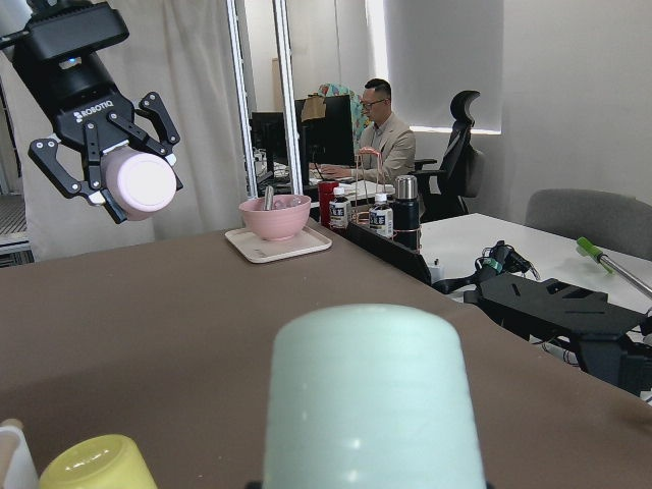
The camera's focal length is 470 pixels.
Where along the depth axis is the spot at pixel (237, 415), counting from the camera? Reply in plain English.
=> Maybe 57.6 centimeters.
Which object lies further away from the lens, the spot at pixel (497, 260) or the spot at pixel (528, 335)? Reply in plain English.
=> The farther one is the spot at pixel (497, 260).
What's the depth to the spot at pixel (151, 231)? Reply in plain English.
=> 186.6 centimeters.
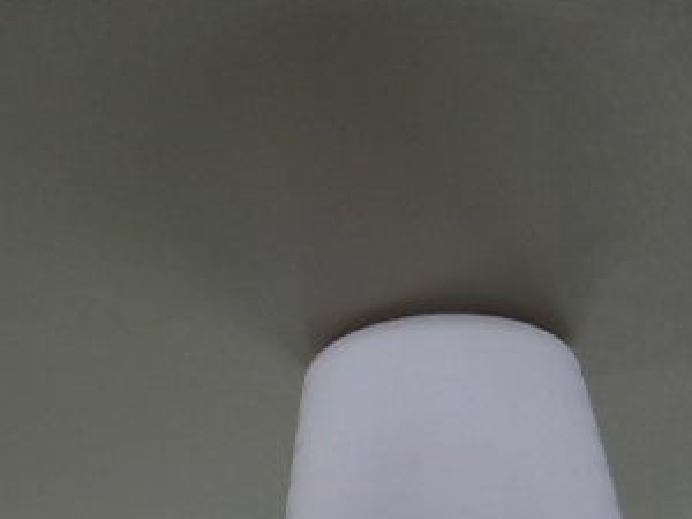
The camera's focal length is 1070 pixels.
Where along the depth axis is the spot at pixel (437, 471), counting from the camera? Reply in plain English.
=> Maybe 18.4 centimeters.
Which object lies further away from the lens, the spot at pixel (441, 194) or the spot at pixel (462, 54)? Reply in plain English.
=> The farther one is the spot at pixel (441, 194).
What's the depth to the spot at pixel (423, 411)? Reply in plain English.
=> 19.2 centimeters.
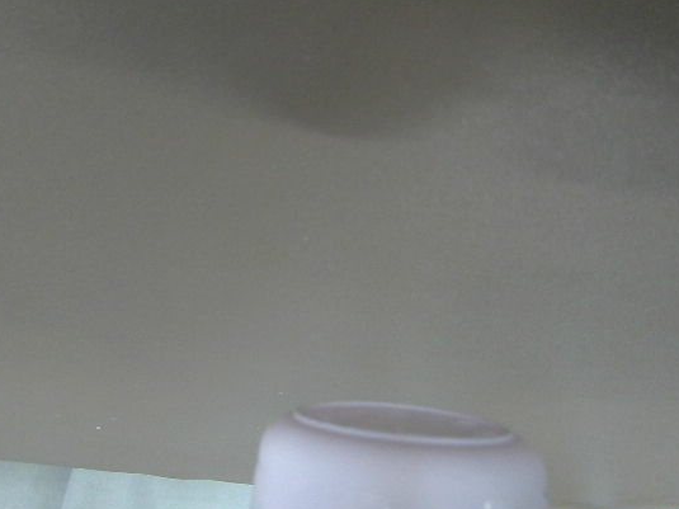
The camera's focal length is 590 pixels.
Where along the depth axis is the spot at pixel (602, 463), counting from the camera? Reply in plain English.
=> Maybe 46.6 centimeters.
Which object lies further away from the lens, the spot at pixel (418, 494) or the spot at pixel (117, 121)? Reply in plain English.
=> The farther one is the spot at pixel (117, 121).
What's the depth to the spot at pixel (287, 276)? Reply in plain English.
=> 20.5 centimeters.
